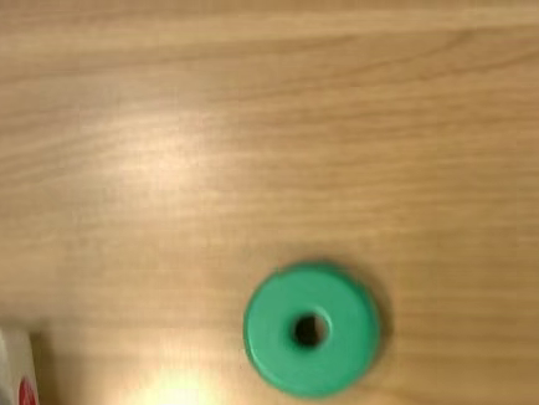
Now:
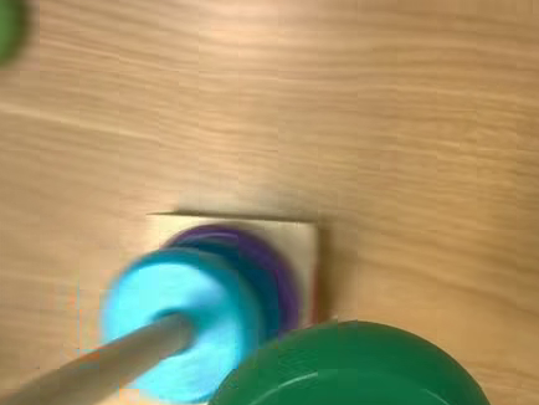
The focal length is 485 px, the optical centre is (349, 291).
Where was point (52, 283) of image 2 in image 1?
out of view
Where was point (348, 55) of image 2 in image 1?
[29, 151]
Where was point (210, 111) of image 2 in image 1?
out of view
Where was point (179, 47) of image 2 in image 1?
out of view
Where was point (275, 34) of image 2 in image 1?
out of view
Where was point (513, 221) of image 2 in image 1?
[234, 276]
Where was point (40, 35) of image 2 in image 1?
out of view
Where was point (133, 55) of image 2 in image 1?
out of view
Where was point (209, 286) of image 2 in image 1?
out of view
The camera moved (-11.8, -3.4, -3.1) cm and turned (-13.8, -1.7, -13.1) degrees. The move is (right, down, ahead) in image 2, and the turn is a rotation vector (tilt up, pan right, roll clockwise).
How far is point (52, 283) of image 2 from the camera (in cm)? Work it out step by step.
In image 1: out of view, so can't triangulate
Depth ≈ 27.3 cm
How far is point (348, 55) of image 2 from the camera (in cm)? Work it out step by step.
In image 1: (29, 151)
Lens distortion: too large to triangulate
Depth ≈ 23.2 cm
